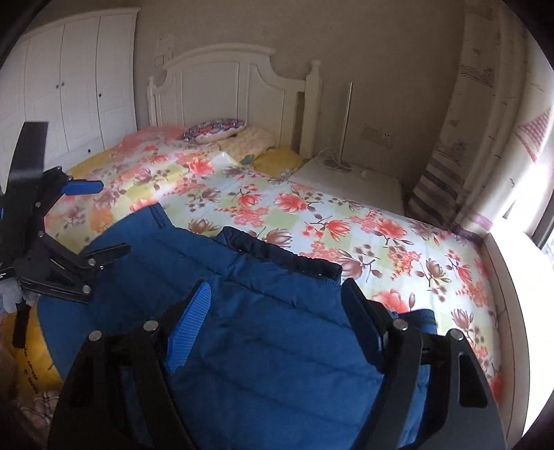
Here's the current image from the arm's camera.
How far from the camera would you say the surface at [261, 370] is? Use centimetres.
Somewhere near 15.3 centimetres.
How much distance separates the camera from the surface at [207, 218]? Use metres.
Roughly 0.414 metres.
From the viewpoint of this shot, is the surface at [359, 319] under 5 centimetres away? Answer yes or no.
no
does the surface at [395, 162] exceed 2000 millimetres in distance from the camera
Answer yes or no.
no
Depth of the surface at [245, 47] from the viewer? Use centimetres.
It's 92.4 centimetres away.
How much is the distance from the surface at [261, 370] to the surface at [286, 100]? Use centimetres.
122.5 centimetres or so.
